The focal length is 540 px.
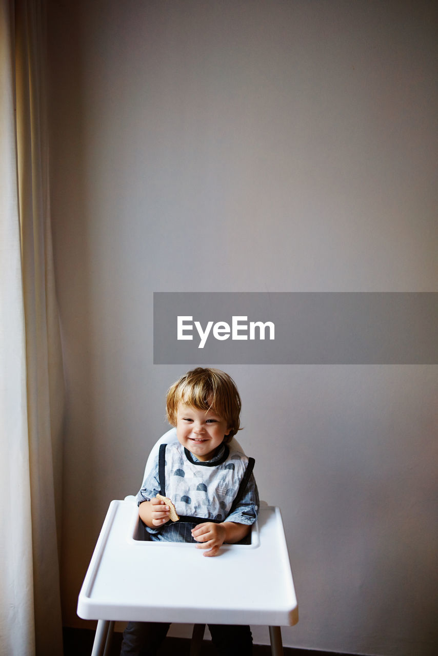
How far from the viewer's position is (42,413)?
1582 millimetres

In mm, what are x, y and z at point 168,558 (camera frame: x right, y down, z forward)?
(-105, 478, 1122)

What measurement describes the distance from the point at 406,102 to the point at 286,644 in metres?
1.81

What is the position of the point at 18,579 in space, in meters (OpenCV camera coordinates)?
(-0.54, 0.67, 1.45)

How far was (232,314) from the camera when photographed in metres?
1.72

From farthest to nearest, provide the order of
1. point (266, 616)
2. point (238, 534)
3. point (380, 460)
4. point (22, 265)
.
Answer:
point (380, 460)
point (22, 265)
point (238, 534)
point (266, 616)

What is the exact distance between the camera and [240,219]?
1.68m

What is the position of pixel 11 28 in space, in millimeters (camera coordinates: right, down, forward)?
(-526, -758, 1367)

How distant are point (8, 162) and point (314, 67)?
0.92 m

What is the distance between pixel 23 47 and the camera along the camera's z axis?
1444 mm

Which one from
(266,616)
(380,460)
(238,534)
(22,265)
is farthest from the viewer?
(380,460)

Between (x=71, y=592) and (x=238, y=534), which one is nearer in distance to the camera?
(x=238, y=534)

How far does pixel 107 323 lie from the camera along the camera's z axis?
176cm

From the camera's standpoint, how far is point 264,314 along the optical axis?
5.60ft

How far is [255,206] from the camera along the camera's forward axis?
5.48 ft

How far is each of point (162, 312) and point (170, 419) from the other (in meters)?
0.48

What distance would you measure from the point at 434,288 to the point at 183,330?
789 millimetres

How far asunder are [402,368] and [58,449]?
3.75 ft

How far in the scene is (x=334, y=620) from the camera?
1831 mm

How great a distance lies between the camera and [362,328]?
1.69 m

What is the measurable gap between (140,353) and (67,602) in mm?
925

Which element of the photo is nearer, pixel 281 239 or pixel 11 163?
pixel 11 163

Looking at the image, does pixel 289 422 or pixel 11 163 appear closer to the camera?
pixel 11 163
